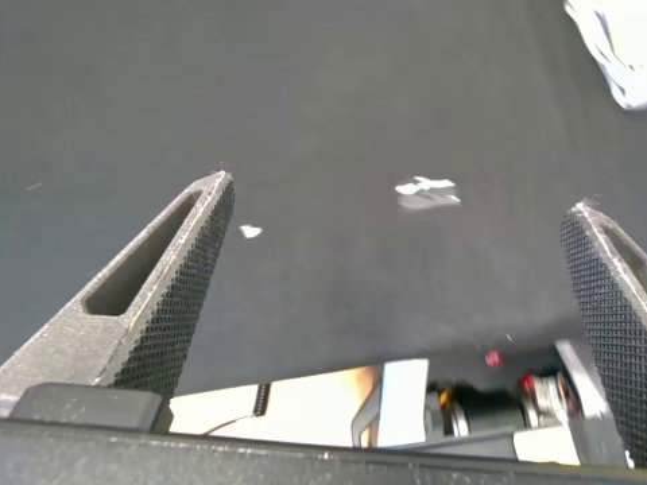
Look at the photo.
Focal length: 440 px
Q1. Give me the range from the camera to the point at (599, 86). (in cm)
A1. Around 47.2 centimetres.

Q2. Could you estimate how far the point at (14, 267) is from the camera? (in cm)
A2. I'd estimate 43.4 centimetres.

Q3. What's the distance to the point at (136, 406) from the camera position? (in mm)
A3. It's about 66 millimetres away.

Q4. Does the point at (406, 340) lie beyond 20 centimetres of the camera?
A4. yes

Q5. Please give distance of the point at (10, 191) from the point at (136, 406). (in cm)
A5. Roughly 48.8 centimetres in a straight line.

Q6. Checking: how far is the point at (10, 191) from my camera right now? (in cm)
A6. Around 45.6 centimetres.

